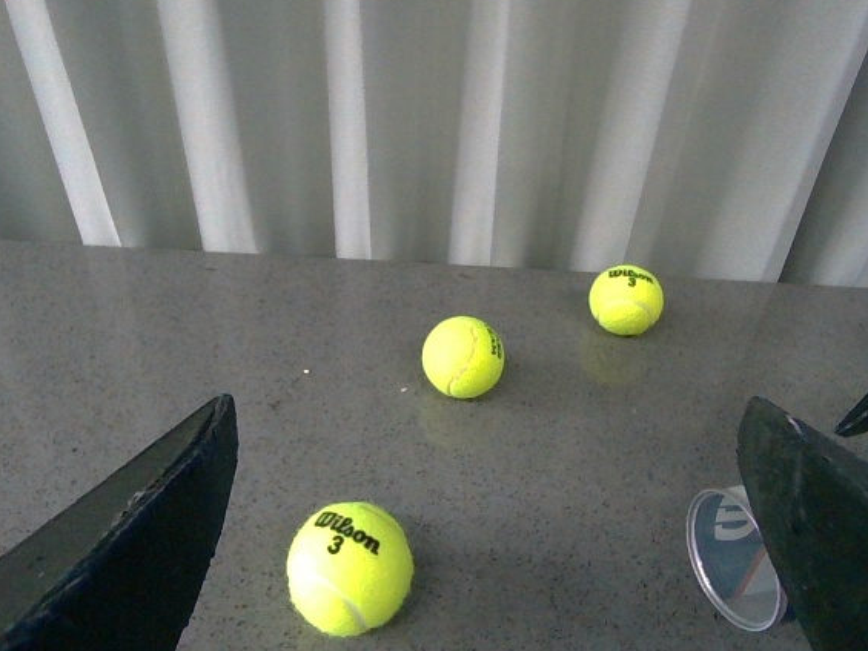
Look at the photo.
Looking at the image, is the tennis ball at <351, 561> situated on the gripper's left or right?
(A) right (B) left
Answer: B
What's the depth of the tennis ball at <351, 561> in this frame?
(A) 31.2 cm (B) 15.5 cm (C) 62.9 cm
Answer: A
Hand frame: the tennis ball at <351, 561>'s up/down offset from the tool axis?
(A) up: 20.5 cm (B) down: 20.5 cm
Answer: B
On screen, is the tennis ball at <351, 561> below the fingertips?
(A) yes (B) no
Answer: A
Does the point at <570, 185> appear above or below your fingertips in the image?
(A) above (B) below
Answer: A
